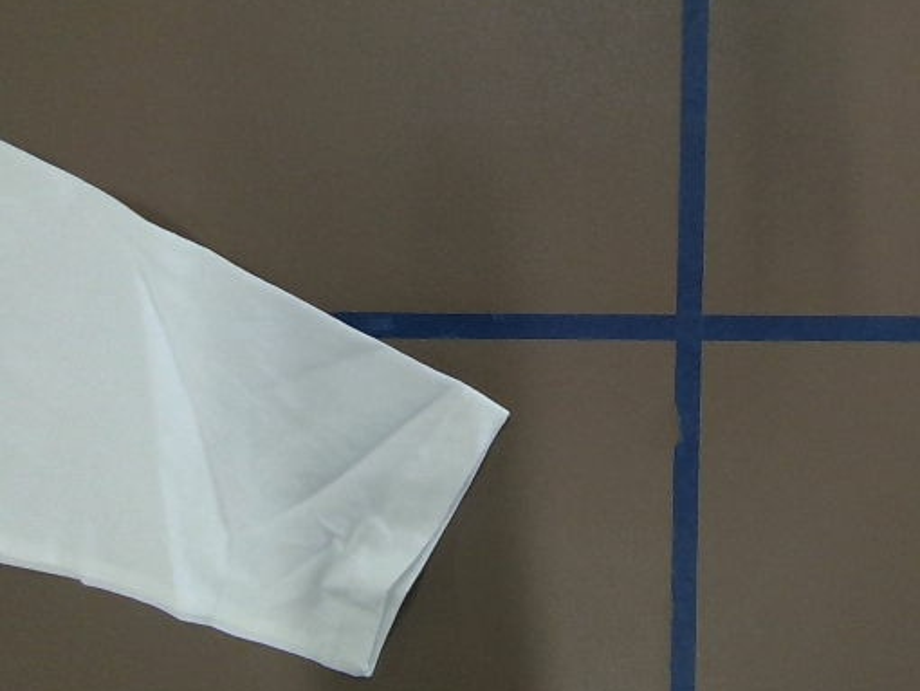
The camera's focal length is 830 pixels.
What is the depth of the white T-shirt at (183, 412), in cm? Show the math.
Physical span ≈ 14.1 cm
Opposite edges: (93, 585), (255, 276)
Span in the image = √((255 - 93)² + (585 - 276)²) = 349 px
Depth = focal length × physical span / span in the image = 830 × 14.1 / 349 = 33.5 cm
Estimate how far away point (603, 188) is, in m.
0.322
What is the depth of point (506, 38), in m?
0.321
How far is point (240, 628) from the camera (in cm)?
33.2
